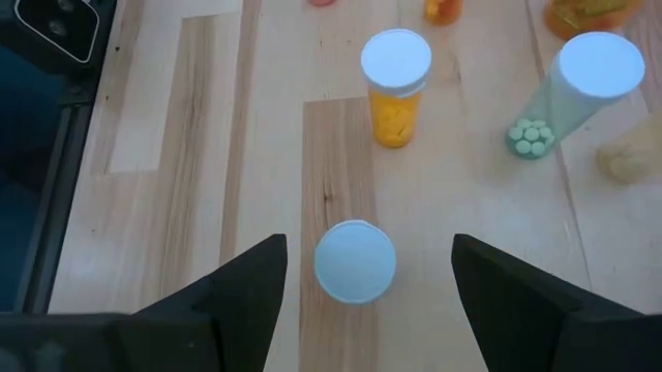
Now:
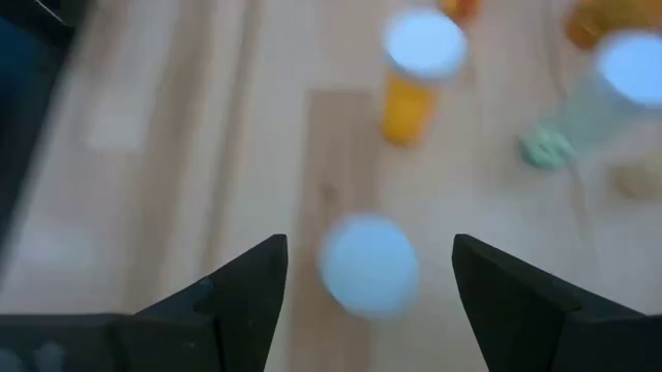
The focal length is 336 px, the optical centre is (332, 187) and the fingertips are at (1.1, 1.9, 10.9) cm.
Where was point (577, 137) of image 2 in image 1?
[556, 126]
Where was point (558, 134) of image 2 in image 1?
[538, 125]
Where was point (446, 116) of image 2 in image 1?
[433, 115]
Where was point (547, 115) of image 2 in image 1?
[528, 106]
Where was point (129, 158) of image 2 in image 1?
[148, 179]
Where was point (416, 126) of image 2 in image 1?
[402, 130]
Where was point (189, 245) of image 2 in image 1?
[207, 251]
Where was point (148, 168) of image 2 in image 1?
[165, 187]
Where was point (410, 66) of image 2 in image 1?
[384, 82]
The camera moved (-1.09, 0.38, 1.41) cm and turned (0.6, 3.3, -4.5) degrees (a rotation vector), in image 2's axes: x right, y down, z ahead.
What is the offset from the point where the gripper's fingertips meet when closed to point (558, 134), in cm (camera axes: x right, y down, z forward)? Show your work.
In image 1: (538, 125)
Lens distortion: small
With the camera's turn undone = (538, 125) rotated by (-0.6, -3.3, 4.5) degrees = (516, 146)
Parallax in x = 516 - 558 = -42 px
Pixels from centre = 516 - 332 = 184 px
Depth = (focal length * move right - pixels from centre * move ahead) / parallax = (336 * (-1.09) - 184 * 1.41) / (-42) = (-366.24 - 259.44) / (-42) = -625.68 / (-42) = 14.9 cm
Right of the camera = (x - centre x) * depth / focal length = (558 - 332) * 14.9 / 336 = 10.0 cm
Down from the camera = (y - centre y) * depth / focal length = (134 - 187) * 14.9 / 336 = -2.4 cm
Offset = (right, down, depth) - fingertips = (10.0, -2.4, 14.9) - (1.1, 1.9, 10.9) = (8.9, -4.3, 4.0) cm
Between the fingers? no
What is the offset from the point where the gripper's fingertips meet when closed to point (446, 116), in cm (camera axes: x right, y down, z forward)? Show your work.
In image 1: (433, 115)
Lens distortion: small
With the camera's turn undone = (433, 115) rotated by (-0.6, -3.3, 4.5) degrees = (417, 127)
Parallax in x = 417 - 446 = -29 px
Pixels from centre = 417 - 332 = 85 px
Depth = (focal length * move right - pixels from centre * move ahead) / parallax = (336 * (-1.09) - 85 * 1.41) / (-29) = (-366.24 - 119.85) / (-29) = -486.09 / (-29) = 16.8 cm
Right of the camera = (x - centre x) * depth / focal length = (446 - 332) * 16.8 / 336 = 5.7 cm
Down from the camera = (y - centre y) * depth / focal length = (116 - 187) * 16.8 / 336 = -3.5 cm
Offset = (right, down, depth) - fingertips = (5.7, -3.5, 16.8) - (1.1, 1.9, 10.9) = (4.6, -5.4, 5.9) cm
Between the fingers? no
